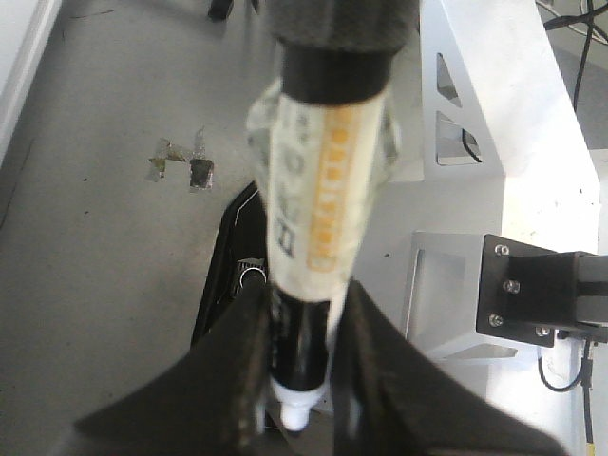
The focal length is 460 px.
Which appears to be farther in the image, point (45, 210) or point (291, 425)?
point (45, 210)

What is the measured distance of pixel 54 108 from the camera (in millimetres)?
988

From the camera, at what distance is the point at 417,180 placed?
0.595 m

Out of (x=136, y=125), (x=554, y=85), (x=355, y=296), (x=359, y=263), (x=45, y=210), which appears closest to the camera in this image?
(x=355, y=296)

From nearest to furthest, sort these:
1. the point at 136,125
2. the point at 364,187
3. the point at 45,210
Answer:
1. the point at 364,187
2. the point at 45,210
3. the point at 136,125

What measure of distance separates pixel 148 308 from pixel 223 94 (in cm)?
51.2

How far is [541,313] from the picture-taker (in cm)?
31.9

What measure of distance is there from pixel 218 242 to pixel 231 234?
0.198ft

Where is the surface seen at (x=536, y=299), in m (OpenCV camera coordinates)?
(0.160, 0.064, 0.325)

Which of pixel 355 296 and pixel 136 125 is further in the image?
pixel 136 125

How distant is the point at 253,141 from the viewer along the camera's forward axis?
0.315ft

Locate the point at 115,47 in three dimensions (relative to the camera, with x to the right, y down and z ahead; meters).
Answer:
(-0.423, -0.357, 1.049)

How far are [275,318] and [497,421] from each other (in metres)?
0.052

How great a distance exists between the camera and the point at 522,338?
1.131 ft

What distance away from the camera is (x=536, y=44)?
17.00 inches

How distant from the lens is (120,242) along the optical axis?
3.213 feet

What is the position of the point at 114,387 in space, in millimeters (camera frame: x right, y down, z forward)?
(-376, 356, 927)

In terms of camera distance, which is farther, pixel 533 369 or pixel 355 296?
pixel 533 369

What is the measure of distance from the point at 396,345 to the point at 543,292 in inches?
10.85

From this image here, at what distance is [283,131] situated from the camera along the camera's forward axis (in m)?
0.079

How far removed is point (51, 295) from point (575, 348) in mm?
892

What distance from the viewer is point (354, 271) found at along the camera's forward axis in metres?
0.650

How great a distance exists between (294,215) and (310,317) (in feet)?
0.086
